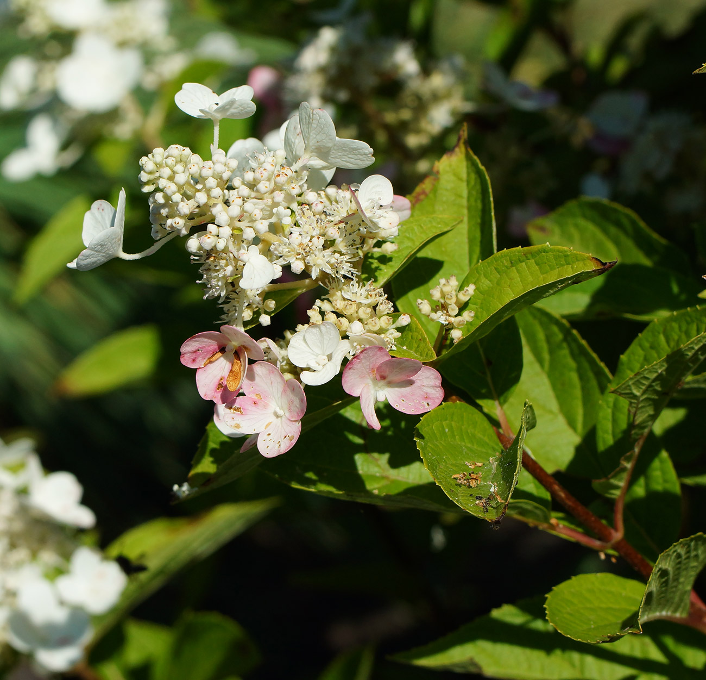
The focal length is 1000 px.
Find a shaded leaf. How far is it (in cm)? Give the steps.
Position in the image: (463, 239)
Endpoints: (422, 326), (465, 126)
Span in the image = √((465 − 422)² + (326 − 126)²) = 205 px
Actual span ≈ 6.3 cm
Distance from the camera = focal length × actual span / span in the image = 1000 × 6.3 / 205 = 30.7 cm
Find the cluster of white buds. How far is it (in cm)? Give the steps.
Position in the image: (359, 315)
Endpoints: (316, 303), (408, 324)
Span in the image = √((408 − 316)² + (324 − 303)²) = 94 px
Actual span ≈ 2.6 cm
Distance from the camera = focal length × actual span / span in the image = 1000 × 2.6 / 94 = 27.7 cm
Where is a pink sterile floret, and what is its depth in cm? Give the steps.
Position in the image: (391, 383)
Endpoints: (343, 373), (442, 393)
Span in the image = √((442 − 343)² + (393 − 373)²) = 101 px
Actual span ≈ 2.7 cm
Distance from the camera = focal length × actual span / span in the image = 1000 × 2.7 / 101 = 26.7 cm
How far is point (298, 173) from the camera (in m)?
0.284
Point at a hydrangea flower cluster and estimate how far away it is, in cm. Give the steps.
Position in the image: (256, 252)
Endpoints: (188, 82), (377, 428)
Span in the image = √((377 − 188)² + (428 − 82)²) = 394 px
Actual span ≈ 10.8 cm
Distance from the camera = focal length × actual span / span in the image = 1000 × 10.8 / 394 = 27.4 cm
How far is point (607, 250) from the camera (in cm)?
36.6
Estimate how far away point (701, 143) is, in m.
0.432
